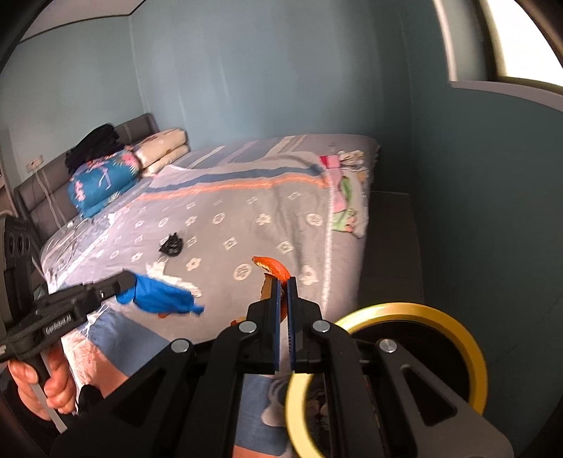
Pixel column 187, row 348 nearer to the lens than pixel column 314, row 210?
Yes.
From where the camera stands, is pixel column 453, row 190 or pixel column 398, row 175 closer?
Pixel column 453, row 190.
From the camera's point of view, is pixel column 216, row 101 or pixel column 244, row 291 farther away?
Pixel column 216, row 101.
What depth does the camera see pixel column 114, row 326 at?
Approx. 383 mm.
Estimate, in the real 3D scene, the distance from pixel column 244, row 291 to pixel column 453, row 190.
Approx. 761 mm.
